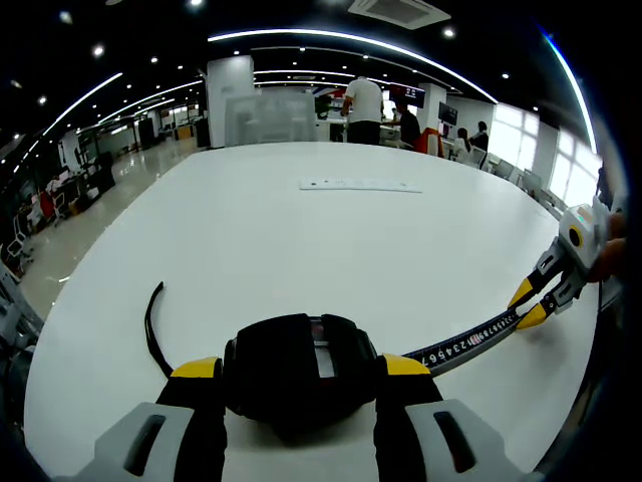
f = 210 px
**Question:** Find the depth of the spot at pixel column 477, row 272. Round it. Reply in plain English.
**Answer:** Estimated at 23cm.

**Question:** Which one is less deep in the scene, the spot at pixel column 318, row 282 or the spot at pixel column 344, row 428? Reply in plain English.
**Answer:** The spot at pixel column 344, row 428, I think.

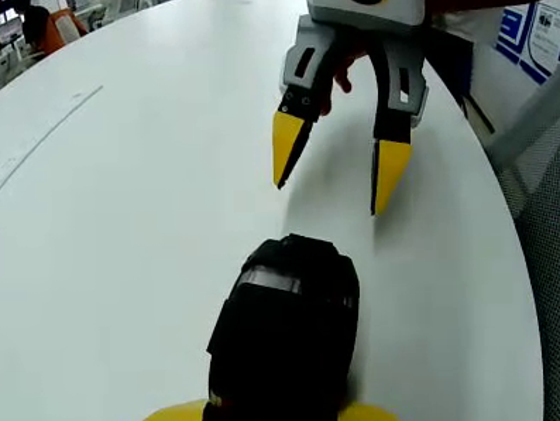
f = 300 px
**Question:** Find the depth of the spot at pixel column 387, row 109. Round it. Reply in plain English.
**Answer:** Estimated at 18cm.

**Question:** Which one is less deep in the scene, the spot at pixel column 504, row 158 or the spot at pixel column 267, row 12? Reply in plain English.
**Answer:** The spot at pixel column 504, row 158, I think.

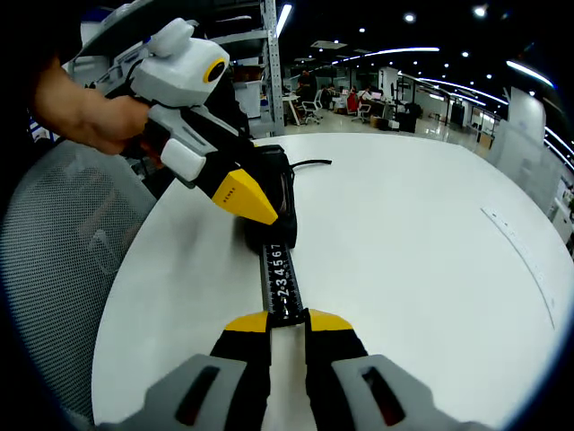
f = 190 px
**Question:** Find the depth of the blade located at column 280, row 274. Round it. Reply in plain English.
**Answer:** Estimated at 14cm.

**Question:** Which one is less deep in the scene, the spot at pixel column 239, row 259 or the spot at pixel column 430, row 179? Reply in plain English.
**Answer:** The spot at pixel column 239, row 259, I think.

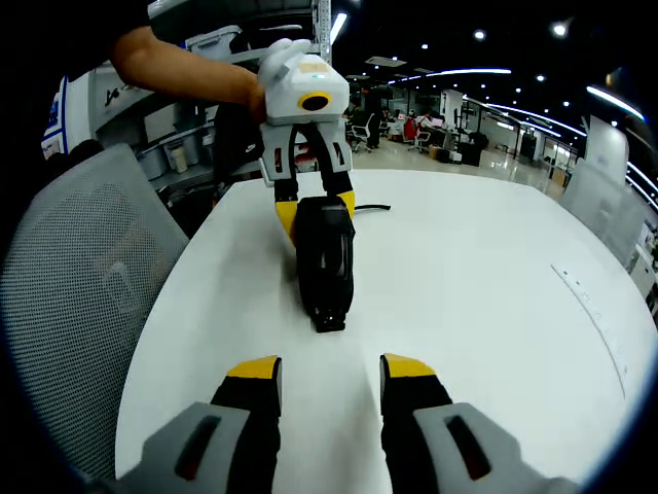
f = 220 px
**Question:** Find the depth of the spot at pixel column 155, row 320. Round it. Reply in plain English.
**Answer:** Estimated at 17cm.

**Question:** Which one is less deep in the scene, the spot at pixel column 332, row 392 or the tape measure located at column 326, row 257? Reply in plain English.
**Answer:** The spot at pixel column 332, row 392, I think.

